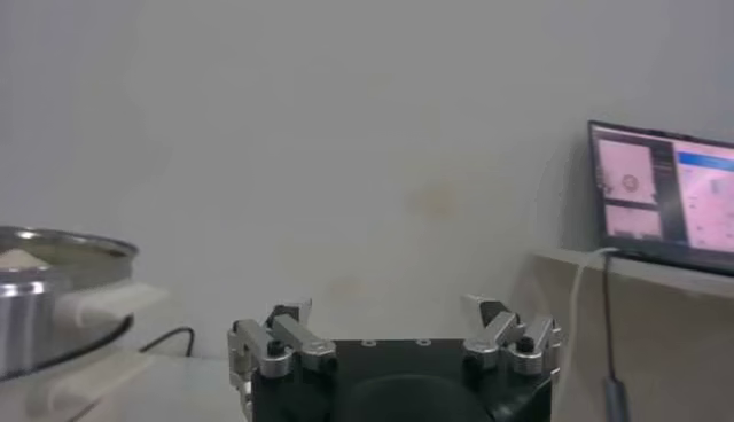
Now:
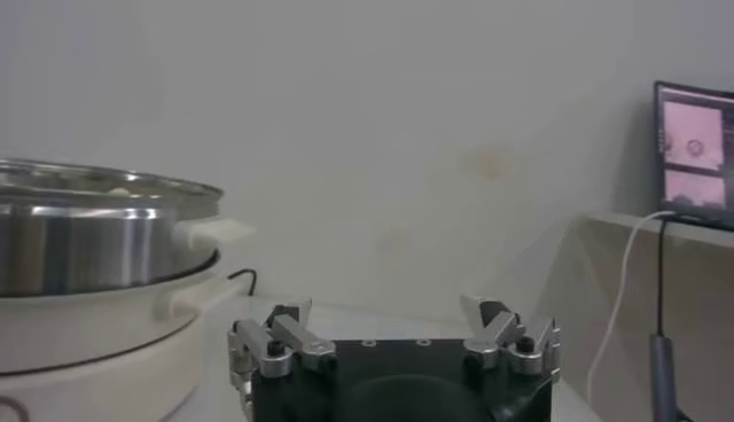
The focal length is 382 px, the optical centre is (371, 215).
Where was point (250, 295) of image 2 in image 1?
[187, 356]
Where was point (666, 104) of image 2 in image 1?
[601, 143]
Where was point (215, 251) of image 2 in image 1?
[126, 319]
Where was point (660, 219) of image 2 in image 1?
[604, 255]
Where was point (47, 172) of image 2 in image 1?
out of view
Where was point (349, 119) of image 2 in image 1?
[292, 163]
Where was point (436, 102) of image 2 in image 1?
[381, 144]
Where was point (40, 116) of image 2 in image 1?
out of view
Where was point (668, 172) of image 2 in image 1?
[608, 207]
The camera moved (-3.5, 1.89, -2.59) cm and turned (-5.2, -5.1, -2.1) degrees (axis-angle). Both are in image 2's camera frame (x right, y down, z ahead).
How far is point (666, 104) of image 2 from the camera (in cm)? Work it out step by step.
Match in image 1: (601, 143)
Lens distortion: small
Corrected for the turn = (601, 143) rotated by (5.2, 5.1, 2.1) degrees = (659, 111)
Disparity in x = 659 - 666 = -7 px, too small to triangulate
Depth ≈ 71.2 cm
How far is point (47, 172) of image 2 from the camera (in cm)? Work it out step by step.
Match in image 1: out of view, so can't triangulate
Depth ≈ 47.3 cm
